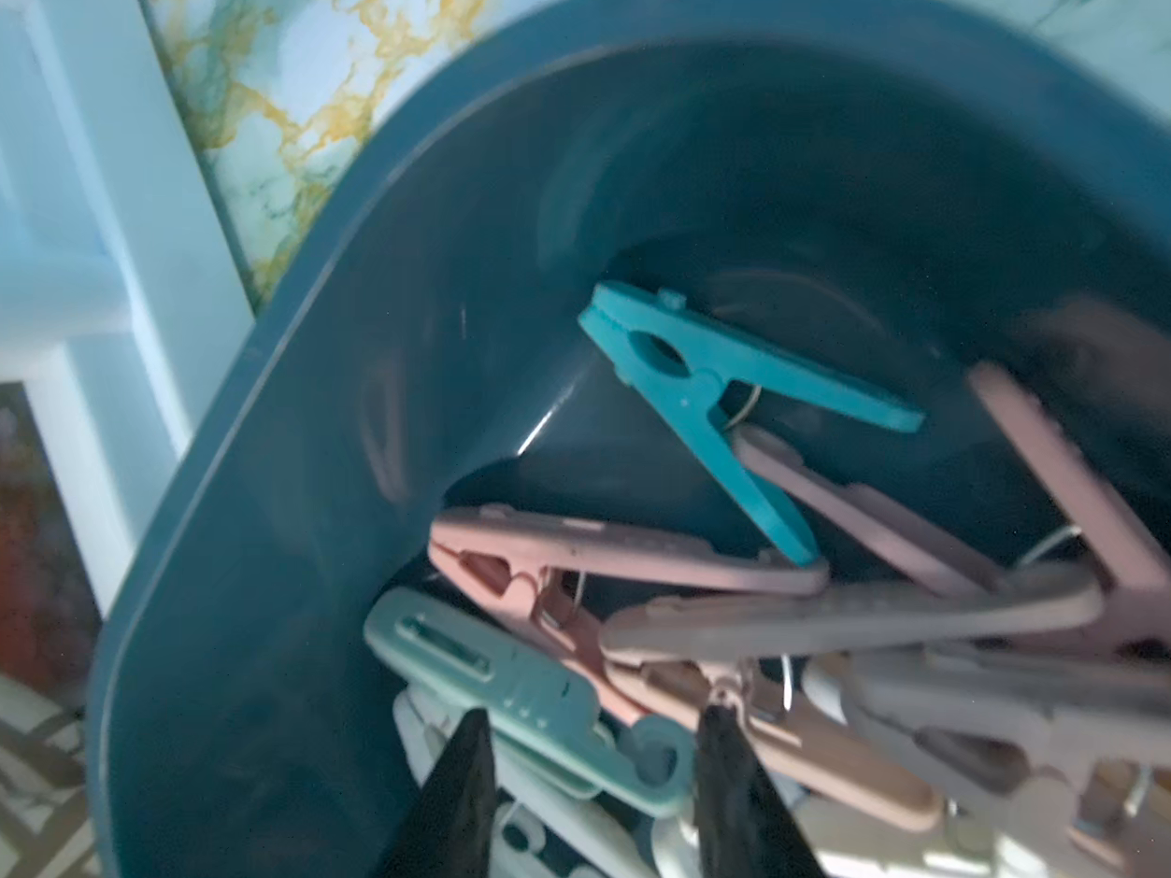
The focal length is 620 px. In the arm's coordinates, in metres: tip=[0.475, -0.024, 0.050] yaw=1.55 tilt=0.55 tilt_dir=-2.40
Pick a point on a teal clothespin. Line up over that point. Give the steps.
Teal clothespin: pixel (703, 403)
Where the gripper would land: (620, 682)
Error right in the image: about 0.013 m
Error up in the image: about 0.047 m
Image right, in the arm's axes = (cos(yaw), sin(yaw)) = (cos(1.55), sin(1.55)) = (0.021, 1.000)
Image up, in the arm's axes = (-sin(yaw), cos(yaw)) = (-1.000, 0.021)
Move = error right * image right + error up * image up = 0.013 * (0.021, 1.000) + 0.047 * (-1.000, 0.021) = (-0.047, 0.014) m
Target = tip + move = (0.475, -0.024) + (-0.047, 0.014) = (0.428, -0.010) m
Length of the move = sqrt((-0.047)^2 + 0.014^2) = 0.049 m
Lined up before the move (within 0.02 m)? 0.049 >= 0.02, so no
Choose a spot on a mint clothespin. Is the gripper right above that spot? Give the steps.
Mint clothespin: pixel (508, 688)
Where the gripper would land: (620, 682)
Error right in the image: about -0.020 m
Error up in the image: about -0.002 m
Image right, in the arm's axes = (cos(yaw), sin(yaw)) = (cos(1.55), sin(1.55)) = (0.021, 1.000)
Image up, in the arm's axes = (-sin(yaw), cos(yaw)) = (-1.000, 0.021)
Move = error right * image right + error up * image up = -0.020 * (0.021, 1.000) + (-0.002) * (-1.000, 0.021) = (0.002, -0.020) m
Target = tip + move = (0.475, -0.024) + (0.002, -0.020) = (0.477, -0.044) m
Length of the move = sqrt(0.002^2 + (-0.020)^2) = 0.02010 m
Lined up (within 0.02 m)? 0.02010 >= 0.02, so no
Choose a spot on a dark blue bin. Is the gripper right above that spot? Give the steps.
Dark blue bin: pixel (245, 519)
Where the gripper would land: (620, 682)
Error right in the image: about -0.043 m
Error up in the image: about 0.033 m
Image right, in the arm's axes = (cos(yaw), sin(yaw)) = (cos(1.55), sin(1.55)) = (0.021, 1.000)
Image up, in the arm's axes = (-sin(yaw), cos(yaw)) = (-1.000, 0.021)
Move = error right * image right + error up * image up = -0.043 * (0.021, 1.000) + 0.033 * (-1.000, 0.021) = (-0.034, -0.042) m
Target = tip + move = (0.475, -0.024) + (-0.034, -0.042) = (0.441, -0.066) m
Length of the move = sqrt((-0.034)^2 + (-0.042)^2) = 0.054 m
Lined up (within 0.02 m)? 0.054 >= 0.02, so no
